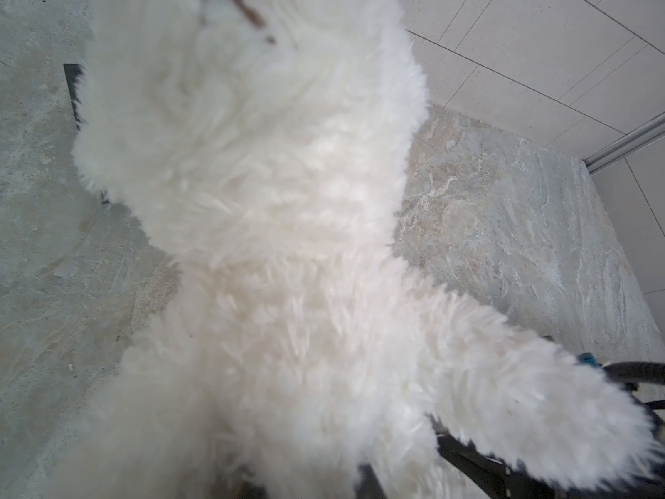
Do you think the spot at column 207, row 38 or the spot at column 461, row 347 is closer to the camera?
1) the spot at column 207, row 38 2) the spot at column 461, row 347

1

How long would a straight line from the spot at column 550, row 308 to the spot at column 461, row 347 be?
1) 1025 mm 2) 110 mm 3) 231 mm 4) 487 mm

4

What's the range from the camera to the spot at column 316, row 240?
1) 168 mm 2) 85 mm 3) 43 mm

2

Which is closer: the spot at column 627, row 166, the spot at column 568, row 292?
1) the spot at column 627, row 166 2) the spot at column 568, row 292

2

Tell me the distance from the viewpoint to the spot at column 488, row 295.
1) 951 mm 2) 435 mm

2

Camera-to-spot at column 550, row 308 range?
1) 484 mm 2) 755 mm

1

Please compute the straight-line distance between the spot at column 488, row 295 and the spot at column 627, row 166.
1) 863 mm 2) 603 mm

2

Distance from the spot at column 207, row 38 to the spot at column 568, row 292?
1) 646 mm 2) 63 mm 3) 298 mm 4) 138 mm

1

